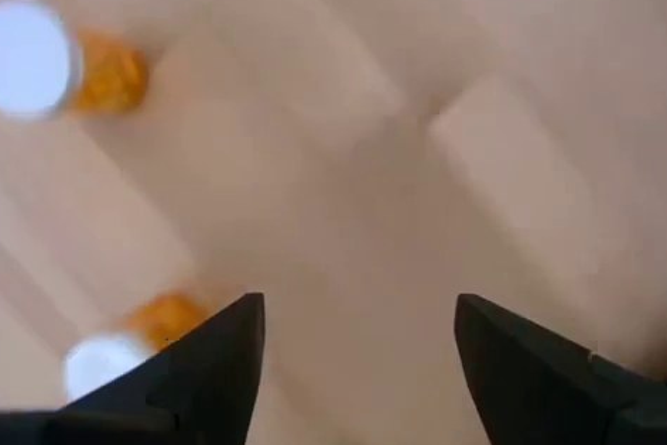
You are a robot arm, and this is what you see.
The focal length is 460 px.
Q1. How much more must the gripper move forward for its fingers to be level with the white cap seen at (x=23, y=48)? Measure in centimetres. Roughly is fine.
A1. roughly 10 cm

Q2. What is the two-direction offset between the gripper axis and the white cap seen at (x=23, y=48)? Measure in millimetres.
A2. left 129 mm, up 61 mm

